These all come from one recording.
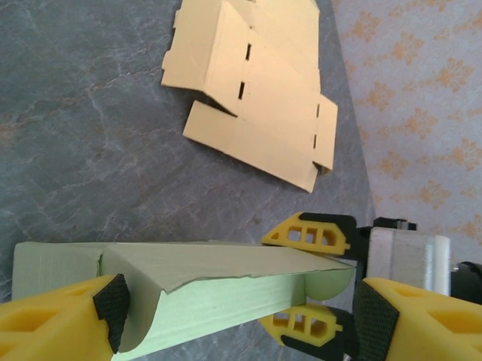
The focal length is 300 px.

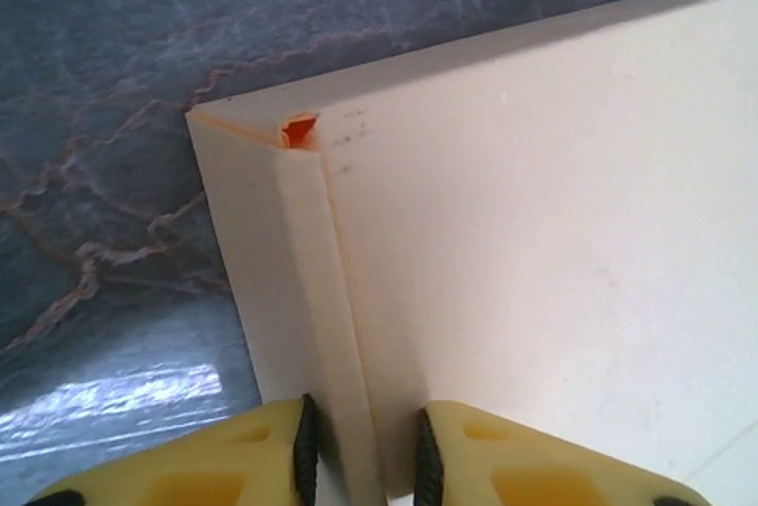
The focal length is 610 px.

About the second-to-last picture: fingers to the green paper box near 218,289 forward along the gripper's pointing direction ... 0.033 m
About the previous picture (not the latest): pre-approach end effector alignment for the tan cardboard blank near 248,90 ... 0.007 m right, then 0.023 m up
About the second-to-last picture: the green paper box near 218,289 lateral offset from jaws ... 0.010 m left
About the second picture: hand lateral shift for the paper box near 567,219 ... 0.032 m right
